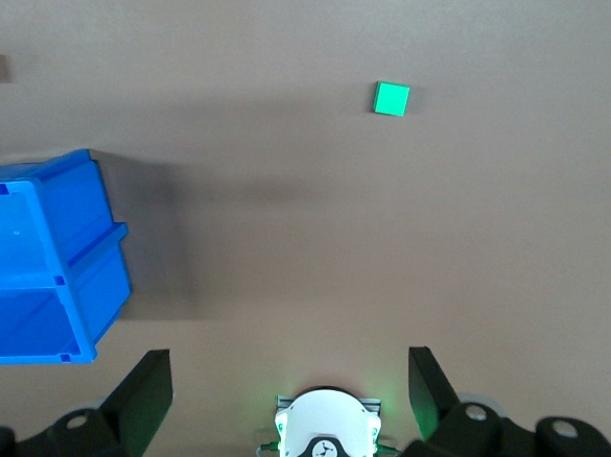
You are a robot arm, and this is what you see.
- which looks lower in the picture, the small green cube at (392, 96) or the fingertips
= the fingertips
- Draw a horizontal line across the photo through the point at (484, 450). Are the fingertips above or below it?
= above
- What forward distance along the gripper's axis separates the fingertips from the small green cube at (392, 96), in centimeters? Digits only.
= 34.5
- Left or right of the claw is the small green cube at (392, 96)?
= right
